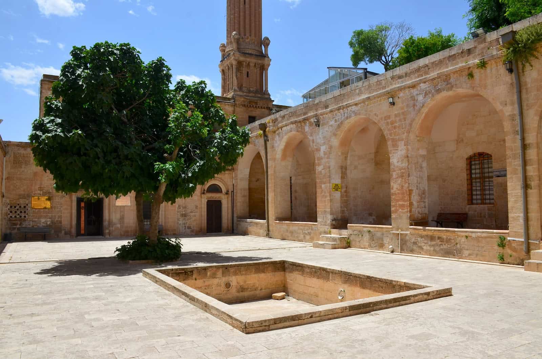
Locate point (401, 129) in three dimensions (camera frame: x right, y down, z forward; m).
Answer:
(3.89, -1.48, 12.60)

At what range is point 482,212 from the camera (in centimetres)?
1385

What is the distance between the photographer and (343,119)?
14844 millimetres

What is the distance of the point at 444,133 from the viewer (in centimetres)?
1475

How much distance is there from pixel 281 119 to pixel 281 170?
2288mm

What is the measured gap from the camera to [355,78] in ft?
86.1

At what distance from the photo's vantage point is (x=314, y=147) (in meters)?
16.3

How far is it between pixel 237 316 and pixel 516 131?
8.10m

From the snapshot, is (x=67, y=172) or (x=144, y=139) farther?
(x=144, y=139)

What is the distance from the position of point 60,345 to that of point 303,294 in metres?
6.18

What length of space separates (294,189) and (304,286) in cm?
1301

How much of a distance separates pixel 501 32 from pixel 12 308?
11306 mm

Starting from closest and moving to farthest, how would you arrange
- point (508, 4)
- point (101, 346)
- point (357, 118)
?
point (101, 346)
point (357, 118)
point (508, 4)

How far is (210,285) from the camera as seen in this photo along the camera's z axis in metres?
9.30

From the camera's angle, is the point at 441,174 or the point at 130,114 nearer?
the point at 130,114

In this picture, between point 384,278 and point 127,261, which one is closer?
point 384,278

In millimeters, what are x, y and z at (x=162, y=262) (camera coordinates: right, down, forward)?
(-2825, 2155, 11031)

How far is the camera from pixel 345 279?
8422 mm

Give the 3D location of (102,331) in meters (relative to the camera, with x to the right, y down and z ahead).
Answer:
(-1.91, 1.71, 4.79)

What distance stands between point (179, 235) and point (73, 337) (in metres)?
17.7

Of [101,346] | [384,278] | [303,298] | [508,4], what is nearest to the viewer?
[101,346]

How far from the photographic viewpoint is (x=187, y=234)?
22594mm

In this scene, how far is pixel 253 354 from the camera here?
3873mm
